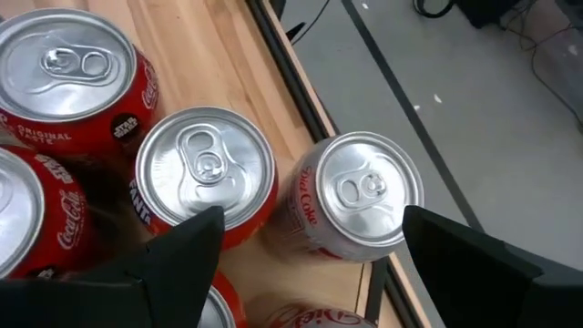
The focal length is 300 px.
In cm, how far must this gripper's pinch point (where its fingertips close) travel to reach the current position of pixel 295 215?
3.6

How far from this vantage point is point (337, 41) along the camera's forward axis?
5.325 ft

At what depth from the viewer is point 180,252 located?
74 millimetres

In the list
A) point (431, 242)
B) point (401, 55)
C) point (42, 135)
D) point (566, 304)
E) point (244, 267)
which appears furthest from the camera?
point (401, 55)

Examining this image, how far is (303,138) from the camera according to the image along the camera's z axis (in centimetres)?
44.1

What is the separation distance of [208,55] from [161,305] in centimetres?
43.8

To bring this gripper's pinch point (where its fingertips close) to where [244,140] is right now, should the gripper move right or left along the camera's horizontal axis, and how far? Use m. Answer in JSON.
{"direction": "left", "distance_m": 0.030}

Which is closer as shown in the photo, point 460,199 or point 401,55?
point 460,199

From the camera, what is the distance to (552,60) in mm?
2089

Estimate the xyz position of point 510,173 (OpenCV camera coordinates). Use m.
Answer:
(1.238, 0.041, 1.635)

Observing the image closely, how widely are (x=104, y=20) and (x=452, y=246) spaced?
0.16 meters

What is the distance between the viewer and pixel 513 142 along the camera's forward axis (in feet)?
5.64

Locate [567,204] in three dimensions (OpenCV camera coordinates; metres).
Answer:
(1.599, 0.219, 1.677)

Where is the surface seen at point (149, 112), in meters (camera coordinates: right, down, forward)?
(-0.065, -0.025, 0.139)

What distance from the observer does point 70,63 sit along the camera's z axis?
12.1 cm

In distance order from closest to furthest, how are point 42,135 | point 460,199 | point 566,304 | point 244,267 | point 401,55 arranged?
point 566,304 → point 42,135 → point 244,267 → point 460,199 → point 401,55

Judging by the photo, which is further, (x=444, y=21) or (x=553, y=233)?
(x=444, y=21)

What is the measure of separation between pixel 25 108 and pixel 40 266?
0.06 m

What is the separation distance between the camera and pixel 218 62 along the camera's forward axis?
44.5 cm

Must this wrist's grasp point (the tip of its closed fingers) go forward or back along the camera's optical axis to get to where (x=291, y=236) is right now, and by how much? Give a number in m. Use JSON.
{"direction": "forward", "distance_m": 0.051}

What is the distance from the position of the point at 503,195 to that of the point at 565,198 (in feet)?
1.51

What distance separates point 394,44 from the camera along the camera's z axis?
5.687 feet

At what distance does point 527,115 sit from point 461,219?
94.7 cm

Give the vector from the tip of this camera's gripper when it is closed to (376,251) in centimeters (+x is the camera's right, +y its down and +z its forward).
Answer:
(2.8, 1.8, 1.9)

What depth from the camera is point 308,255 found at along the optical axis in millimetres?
160

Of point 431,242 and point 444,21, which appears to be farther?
point 444,21

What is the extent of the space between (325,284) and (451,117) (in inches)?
67.48
